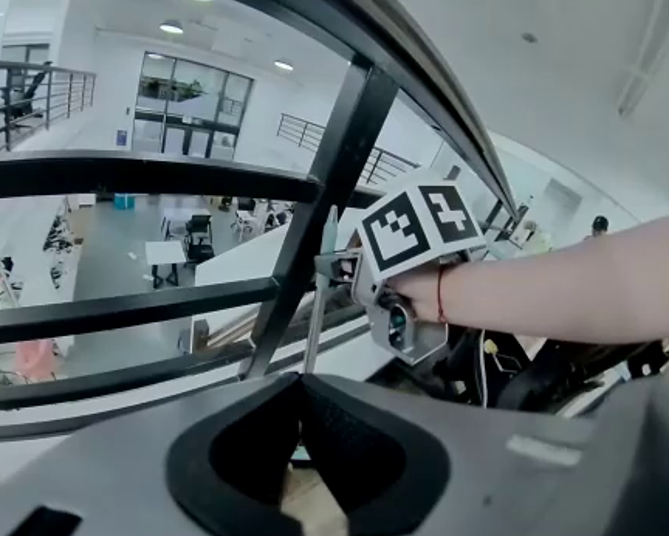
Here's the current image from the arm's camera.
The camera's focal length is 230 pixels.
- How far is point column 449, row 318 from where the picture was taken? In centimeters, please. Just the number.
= 20.5
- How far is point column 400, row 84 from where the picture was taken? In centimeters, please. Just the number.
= 24.6
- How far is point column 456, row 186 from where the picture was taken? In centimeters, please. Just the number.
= 19.8
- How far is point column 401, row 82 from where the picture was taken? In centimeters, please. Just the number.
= 24.4
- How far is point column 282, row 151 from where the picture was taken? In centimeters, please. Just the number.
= 600.0
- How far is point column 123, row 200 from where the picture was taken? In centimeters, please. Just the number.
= 407.0
